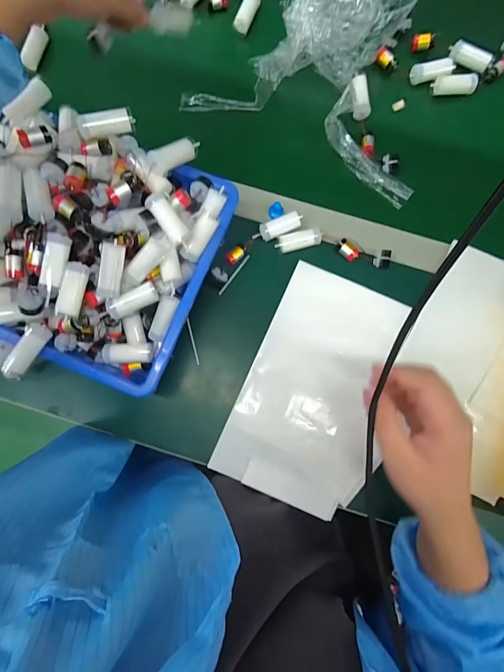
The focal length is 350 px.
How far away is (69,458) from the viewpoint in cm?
29.5

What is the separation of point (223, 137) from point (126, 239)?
33.6 cm

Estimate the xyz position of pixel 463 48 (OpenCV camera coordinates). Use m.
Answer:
(0.275, -0.375, 0.456)

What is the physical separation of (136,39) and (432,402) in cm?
58.3

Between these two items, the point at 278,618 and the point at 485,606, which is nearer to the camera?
the point at 278,618

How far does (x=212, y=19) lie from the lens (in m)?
0.48

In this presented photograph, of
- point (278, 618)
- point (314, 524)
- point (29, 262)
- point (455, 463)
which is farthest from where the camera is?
point (314, 524)

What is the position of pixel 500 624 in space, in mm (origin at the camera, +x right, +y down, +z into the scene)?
(204, 237, 288)

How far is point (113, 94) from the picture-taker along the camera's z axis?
50.2cm

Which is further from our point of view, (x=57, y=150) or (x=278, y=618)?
(x=57, y=150)

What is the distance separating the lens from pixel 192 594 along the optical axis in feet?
0.70

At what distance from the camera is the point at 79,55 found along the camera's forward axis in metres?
0.47

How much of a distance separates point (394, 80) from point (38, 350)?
0.55m

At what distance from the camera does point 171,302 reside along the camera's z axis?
36.0 centimetres

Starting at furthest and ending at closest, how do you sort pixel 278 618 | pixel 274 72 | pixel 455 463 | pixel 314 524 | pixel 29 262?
pixel 274 72 → pixel 314 524 → pixel 29 262 → pixel 455 463 → pixel 278 618

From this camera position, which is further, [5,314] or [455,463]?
[5,314]

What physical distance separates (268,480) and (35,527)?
242mm

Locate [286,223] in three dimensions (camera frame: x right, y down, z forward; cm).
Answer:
(4.0, -13.2, 41.2)

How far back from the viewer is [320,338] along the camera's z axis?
0.41 meters

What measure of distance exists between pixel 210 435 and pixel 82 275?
0.712 feet

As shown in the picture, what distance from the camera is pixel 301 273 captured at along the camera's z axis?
0.41m

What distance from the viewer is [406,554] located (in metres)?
0.33

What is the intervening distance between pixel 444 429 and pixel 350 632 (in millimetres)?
174
